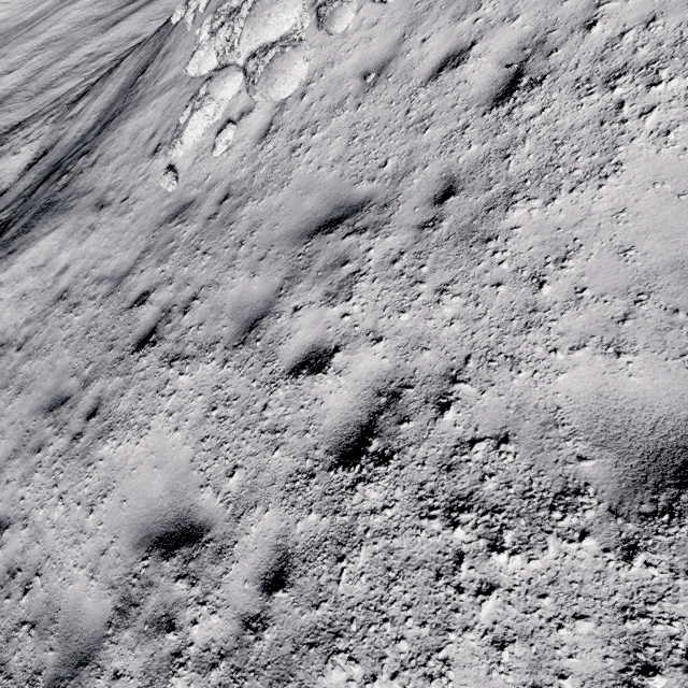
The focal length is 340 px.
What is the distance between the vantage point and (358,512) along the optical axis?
9.73 ft

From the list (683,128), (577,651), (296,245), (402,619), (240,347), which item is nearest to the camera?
(577,651)

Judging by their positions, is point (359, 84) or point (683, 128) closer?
point (683, 128)

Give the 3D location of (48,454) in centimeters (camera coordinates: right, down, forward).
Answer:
(-469, 175, 547)

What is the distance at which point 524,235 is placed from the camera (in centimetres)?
318

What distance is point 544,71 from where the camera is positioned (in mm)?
3666

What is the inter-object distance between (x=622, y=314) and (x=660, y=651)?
2.10 meters

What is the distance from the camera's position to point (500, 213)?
3.38 metres

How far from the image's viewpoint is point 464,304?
320cm

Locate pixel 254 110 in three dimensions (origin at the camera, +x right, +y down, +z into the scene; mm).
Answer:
(-1728, -4500, 6621)

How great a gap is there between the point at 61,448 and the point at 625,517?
697cm

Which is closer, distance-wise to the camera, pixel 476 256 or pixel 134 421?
pixel 476 256

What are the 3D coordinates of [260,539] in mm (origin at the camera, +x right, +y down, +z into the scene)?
(-797, 1866, 3289)

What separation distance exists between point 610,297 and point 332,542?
3.03 metres

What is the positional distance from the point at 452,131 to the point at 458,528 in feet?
13.7

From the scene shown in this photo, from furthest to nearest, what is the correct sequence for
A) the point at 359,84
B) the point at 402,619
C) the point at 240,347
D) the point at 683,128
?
the point at 359,84 > the point at 240,347 > the point at 683,128 > the point at 402,619

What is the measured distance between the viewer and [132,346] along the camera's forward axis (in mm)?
5586

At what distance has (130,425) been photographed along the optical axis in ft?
15.7

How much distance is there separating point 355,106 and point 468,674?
6.42m

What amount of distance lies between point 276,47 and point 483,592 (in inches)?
332

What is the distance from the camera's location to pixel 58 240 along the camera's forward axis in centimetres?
929

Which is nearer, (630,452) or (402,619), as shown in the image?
(630,452)

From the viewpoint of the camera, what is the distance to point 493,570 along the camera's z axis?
2.41 m
